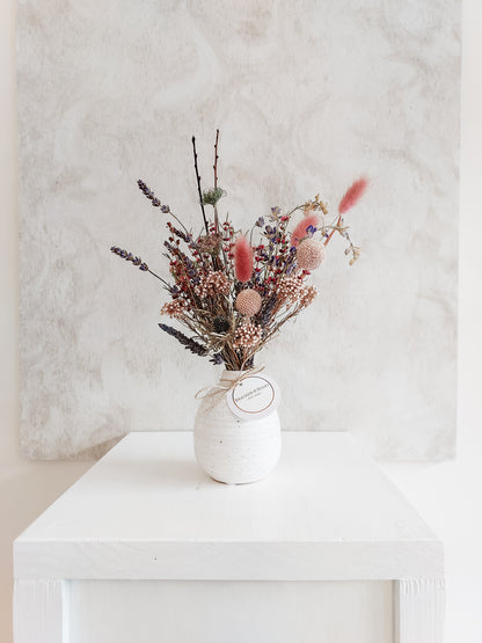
Please tell me whether the dried flower arrangement or the spot at (141, 348) is farther from the camera.
The spot at (141, 348)
Which of the purple dried flower located at (184, 340) and the spot at (124, 369) is at the greater distance from the camera?
The spot at (124, 369)
From this vantage point, how far off is the round paper tag? A rough figure will do.
792mm
What's the 3D distance the dried flower arrangement located at (243, 271) to the white ceramic bud vase located at (234, 439)? A rough figure will do.
158mm
